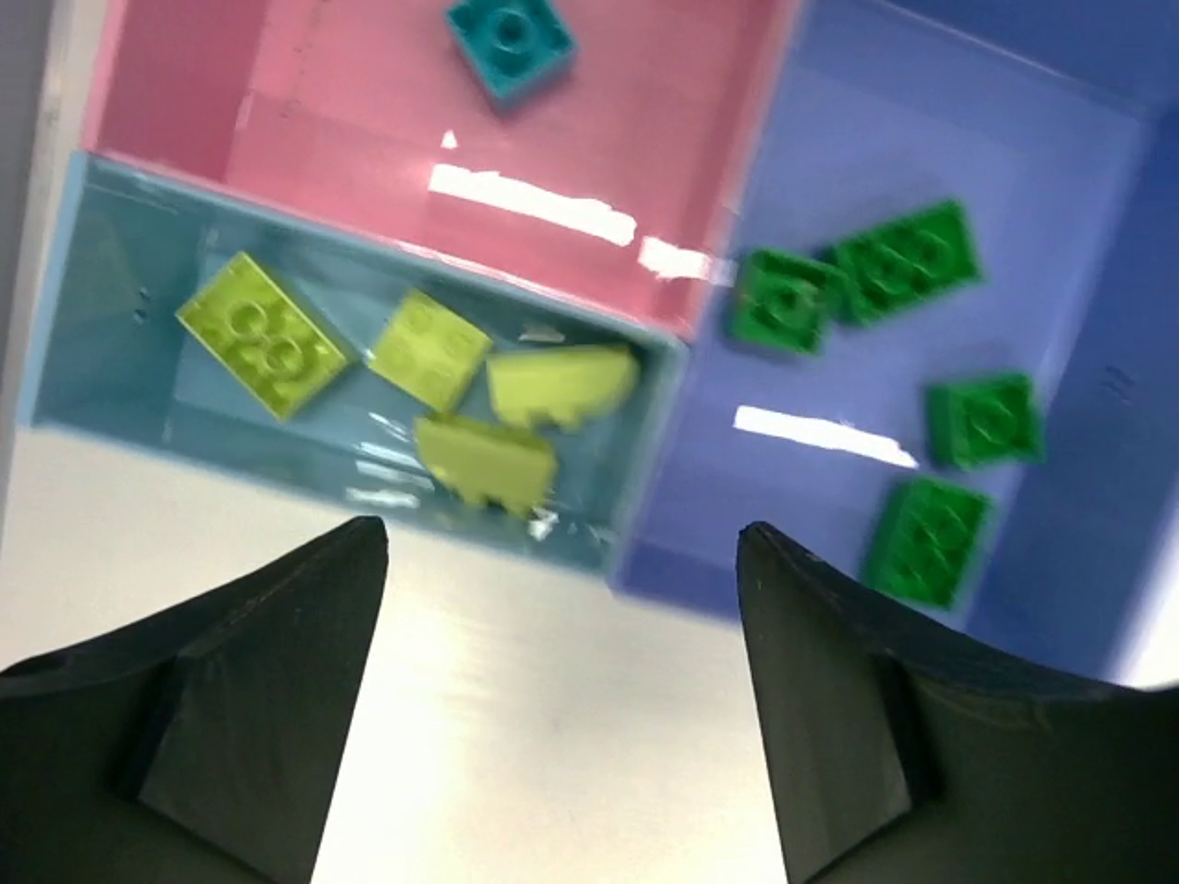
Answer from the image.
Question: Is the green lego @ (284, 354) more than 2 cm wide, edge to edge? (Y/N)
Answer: Y

